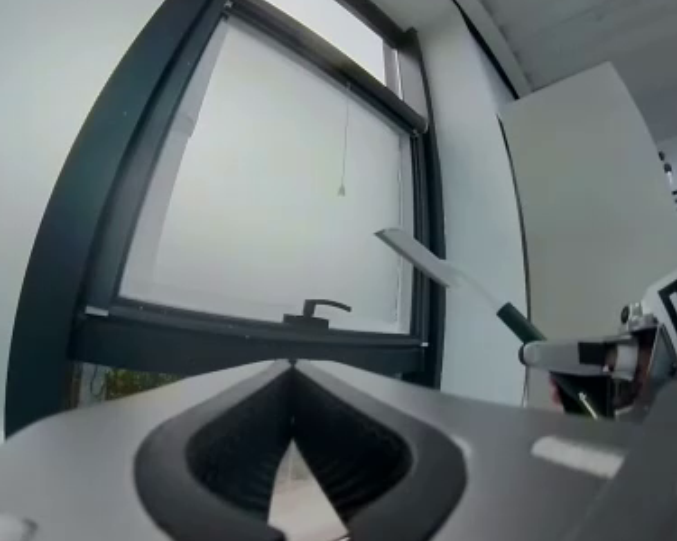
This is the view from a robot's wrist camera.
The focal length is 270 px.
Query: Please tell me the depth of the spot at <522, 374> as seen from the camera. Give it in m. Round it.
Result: 0.65
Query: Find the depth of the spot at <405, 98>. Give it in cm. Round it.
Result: 106
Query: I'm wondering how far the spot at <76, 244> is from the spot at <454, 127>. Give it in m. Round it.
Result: 1.14
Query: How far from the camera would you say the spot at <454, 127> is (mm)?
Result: 920
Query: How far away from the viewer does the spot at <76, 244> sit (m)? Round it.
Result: 0.25
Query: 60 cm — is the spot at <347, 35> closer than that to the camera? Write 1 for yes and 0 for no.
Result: 0
